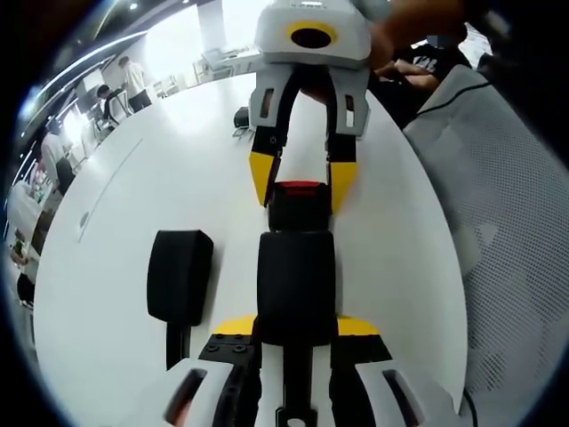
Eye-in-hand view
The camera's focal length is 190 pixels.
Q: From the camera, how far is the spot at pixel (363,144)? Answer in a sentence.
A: The camera sees the spot at pixel (363,144) at a depth of 23.5 cm.
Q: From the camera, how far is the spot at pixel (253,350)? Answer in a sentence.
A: The camera sees the spot at pixel (253,350) at a depth of 7.0 cm.
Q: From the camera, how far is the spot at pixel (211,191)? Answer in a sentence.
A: The camera sees the spot at pixel (211,191) at a depth of 20.0 cm.
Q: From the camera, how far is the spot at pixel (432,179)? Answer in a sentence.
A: The camera sees the spot at pixel (432,179) at a depth of 21.2 cm.
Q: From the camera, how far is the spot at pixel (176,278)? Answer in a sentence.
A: The camera sees the spot at pixel (176,278) at a depth of 11.9 cm.
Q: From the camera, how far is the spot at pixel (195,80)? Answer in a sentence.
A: The camera sees the spot at pixel (195,80) at a depth of 262.2 cm.
